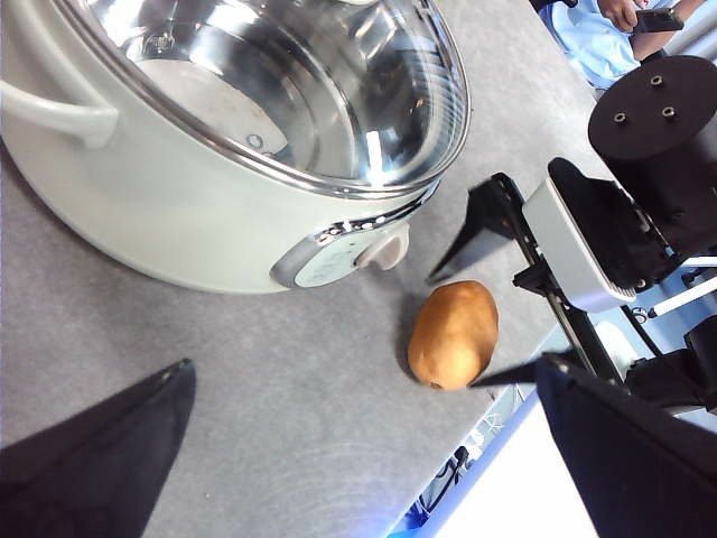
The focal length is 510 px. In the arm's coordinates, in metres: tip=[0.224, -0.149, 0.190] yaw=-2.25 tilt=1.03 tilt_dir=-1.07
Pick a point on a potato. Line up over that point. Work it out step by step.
Potato: pixel (454, 336)
Spot straight below the gripper: (177, 482)
Gap right in the image ≈ 0.164 m
Gap up in the image ≈ 0.104 m
Image right, in the arm's axes = (cos(yaw), sin(yaw)) = (cos(-2.25), sin(-2.25)) = (-0.628, -0.778)
Image up, in the arm's axes = (-sin(yaw), cos(yaw)) = (0.778, -0.628)
Move = gap right · image right + gap up · image up = 0.164 · (-0.628, -0.778) + 0.104 · (0.778, -0.628) = (-0.022, -0.193) m
Goal = tip + move = (0.224, -0.149) + (-0.022, -0.193) = (0.202, -0.342) m
Distance to move = √((-0.022)² + (-0.193)²) = 0.194 m
Lined up to begin with (within 0.02 m)? 0.194 ≥ 0.02, so no
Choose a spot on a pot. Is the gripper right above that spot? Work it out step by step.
Pot: pixel (277, 168)
Spot straight below the gripper: (177, 482)
Gap right in the image ≈ -0.016 m, ignoring height (the point only appears right of the landing spot because of the viewpoint)
Gap up in the image ≈ 0.098 m
Image right, in the arm's axes = (cos(yaw), sin(yaw)) = (cos(-2.25), sin(-2.25)) = (-0.628, -0.778)
Image up, in the arm's axes = (-sin(yaw), cos(yaw)) = (0.778, -0.628)
Move = gap right · image right + gap up · image up = -0.016 · (-0.628, -0.778) + 0.098 · (0.778, -0.628) = (0.086, -0.049) m
Goal = tip + move = (0.224, -0.149) + (0.086, -0.049) = (0.310, -0.198) m
Distance to move = √(0.086² + (-0.049)²) = 0.099 m
Lined up (within 0.02 m)? 0.099 ≥ 0.02, so no
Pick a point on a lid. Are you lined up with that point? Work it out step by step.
Lid: pixel (337, 98)
Spot straight below the gripper: (177, 482)
Gap right in the image ≈ 0.050 m
Gap up in the image ≈ 0.264 m
Image right, in the arm's axes = (cos(yaw), sin(yaw)) = (cos(-2.25), sin(-2.25)) = (-0.628, -0.778)
Image up, in the arm's axes = (-sin(yaw), cos(yaw)) = (0.778, -0.628)
Move = gap right · image right + gap up · image up = 0.050 · (-0.628, -0.778) + 0.264 · (0.778, -0.628) = (0.174, -0.205) m
Goal = tip + move = (0.224, -0.149) + (0.174, -0.205) = (0.398, -0.354) m
Distance to move = √(0.174² + (-0.205)²) = 0.269 m
Lined up (within 0.02 m)? 0.269 ≥ 0.02, so no
